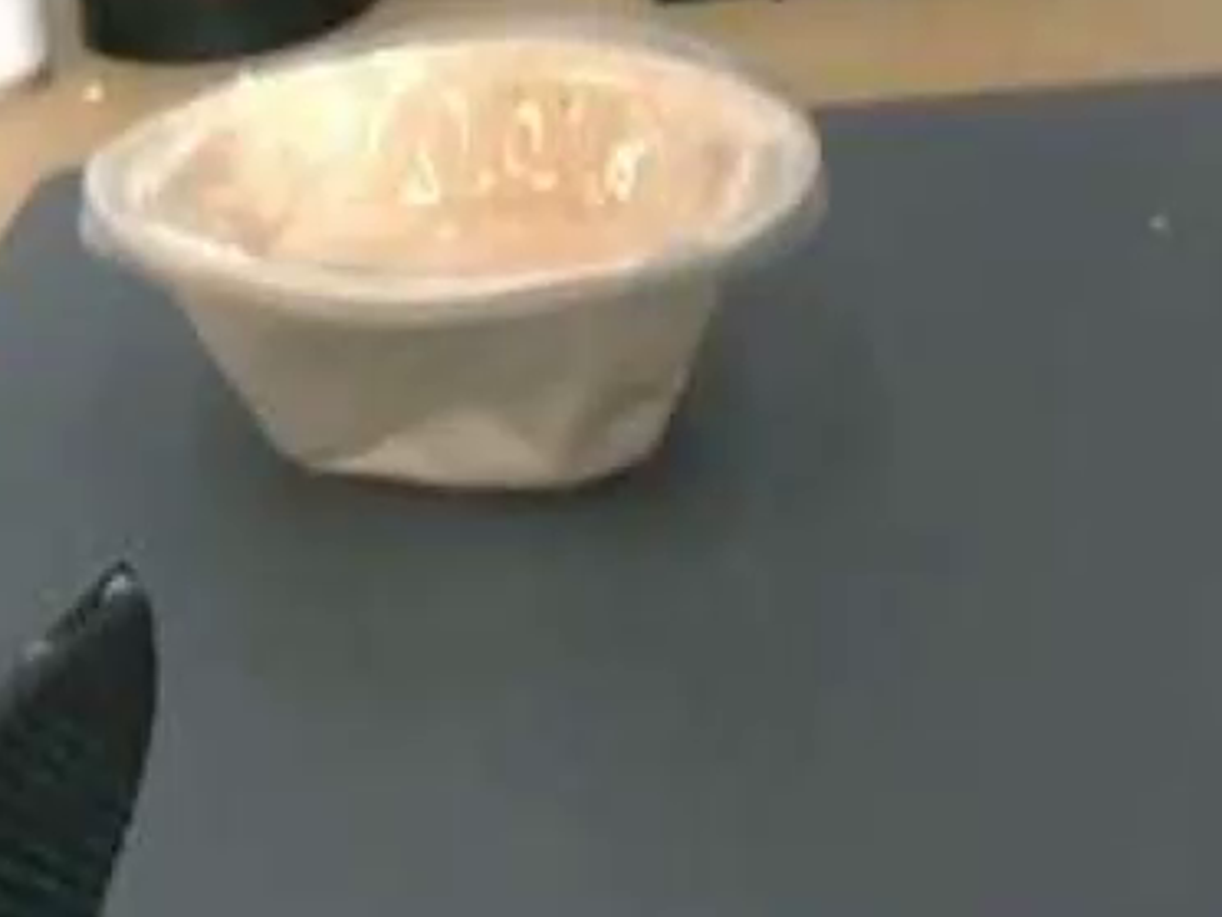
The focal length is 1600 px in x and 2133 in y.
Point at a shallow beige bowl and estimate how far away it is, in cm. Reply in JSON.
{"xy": [438, 320], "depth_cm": 36.5}
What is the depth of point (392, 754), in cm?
35.0
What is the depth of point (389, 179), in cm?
48.7
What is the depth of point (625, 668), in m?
0.37
